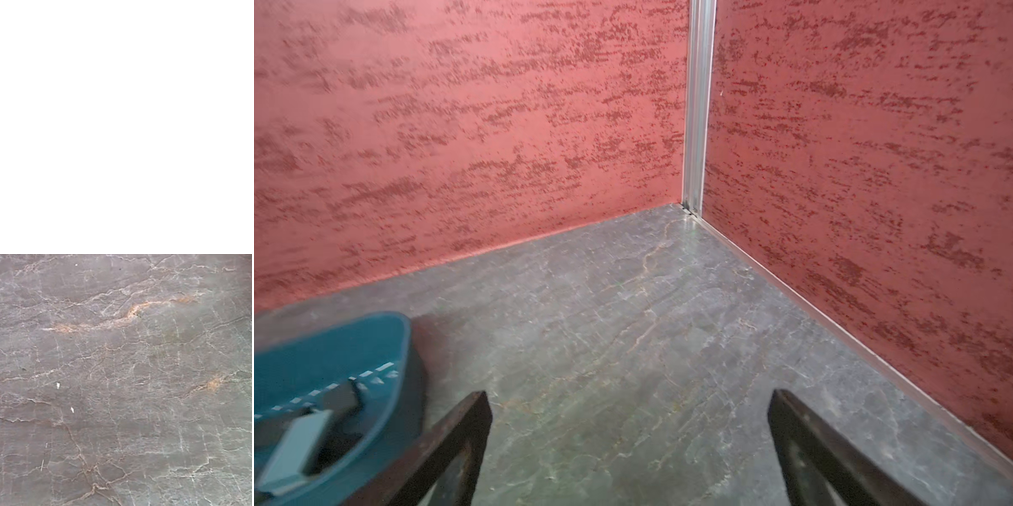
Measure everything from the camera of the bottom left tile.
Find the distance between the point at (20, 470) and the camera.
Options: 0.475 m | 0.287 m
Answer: 0.287 m
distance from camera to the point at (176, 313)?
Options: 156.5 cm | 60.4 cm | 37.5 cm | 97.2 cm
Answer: 37.5 cm
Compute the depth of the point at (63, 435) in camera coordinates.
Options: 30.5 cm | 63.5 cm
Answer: 30.5 cm
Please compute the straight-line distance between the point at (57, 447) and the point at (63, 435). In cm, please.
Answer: 1.2 cm
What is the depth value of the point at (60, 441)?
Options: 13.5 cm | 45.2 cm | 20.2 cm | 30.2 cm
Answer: 30.2 cm
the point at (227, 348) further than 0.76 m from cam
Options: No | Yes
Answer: No
